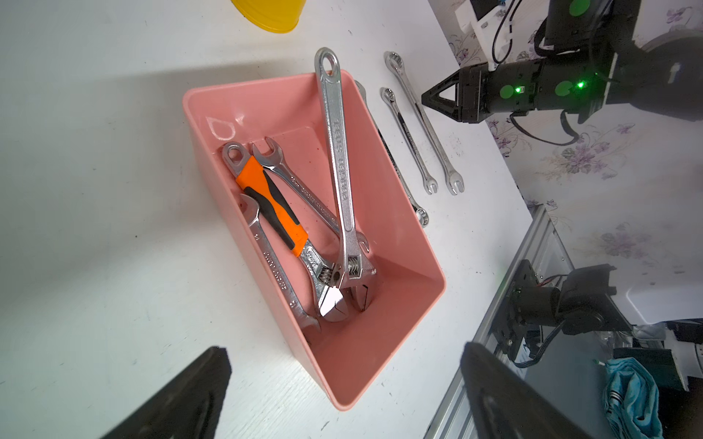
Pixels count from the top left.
[request] Would a 35 cm advance of the TCP along its approach vector fall short of the small open-ended wrench located at 250,206?
A) Yes
B) No
[reply] B
[request] How far does the salmon-pink storage box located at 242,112 sit to either side of the jaws?
A) right 9 cm
B) left 9 cm
[reply] B
[request] How far up or down in the gripper frame must the TCP shift to be aligned with the salmon-pink storage box?
A) up 7 cm
B) down 7 cm
[reply] A
[request] How much lateral travel brings the tool tip in line with the small open-ended wrench located at 250,206?
A) left 9 cm
B) right 9 cm
[reply] A
[request] Distance of the salmon-pink storage box from the lens?
A) 6 cm
B) 21 cm
C) 11 cm
[reply] B
